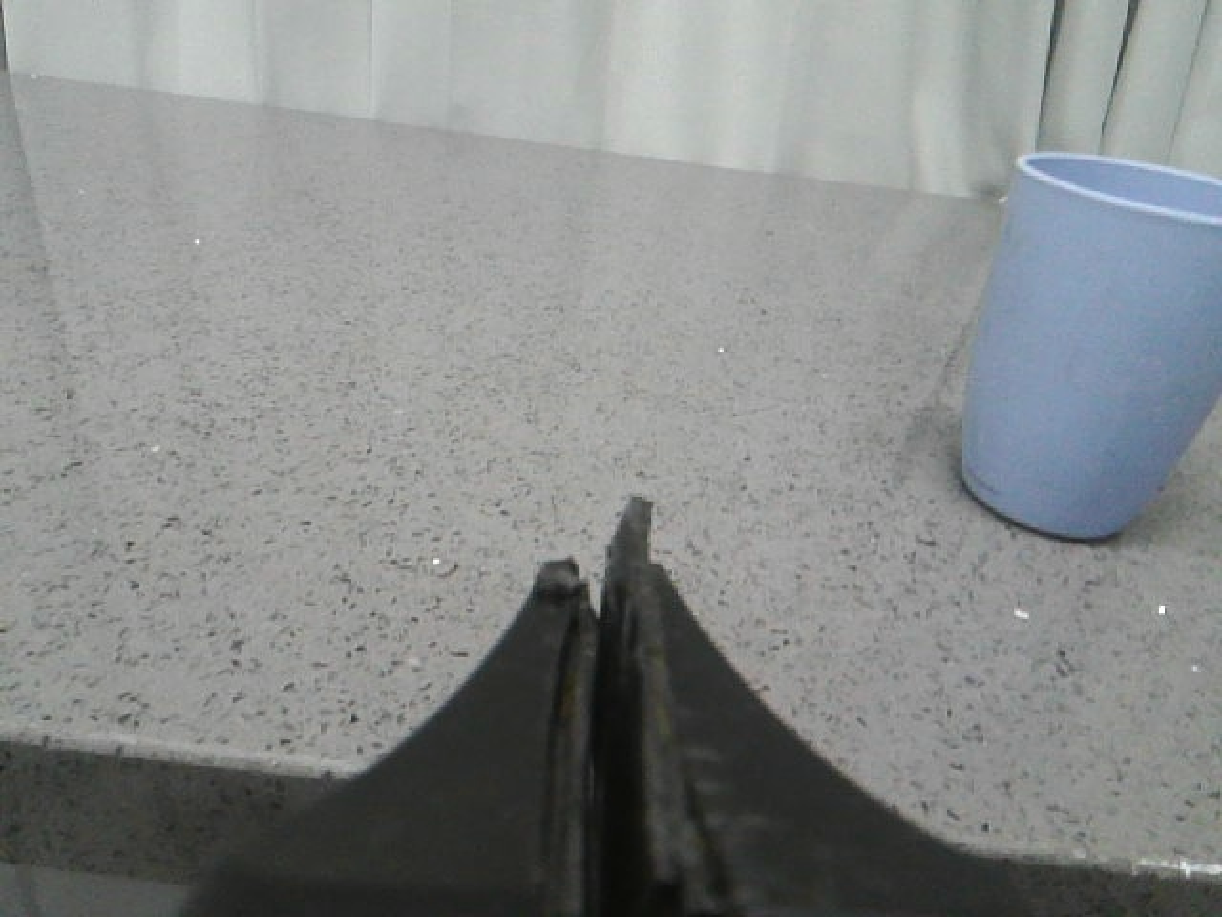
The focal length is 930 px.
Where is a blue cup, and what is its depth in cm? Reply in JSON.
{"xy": [1096, 352], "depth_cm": 26.3}
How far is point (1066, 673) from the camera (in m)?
0.238
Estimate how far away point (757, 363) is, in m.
0.398
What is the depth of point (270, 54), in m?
0.738
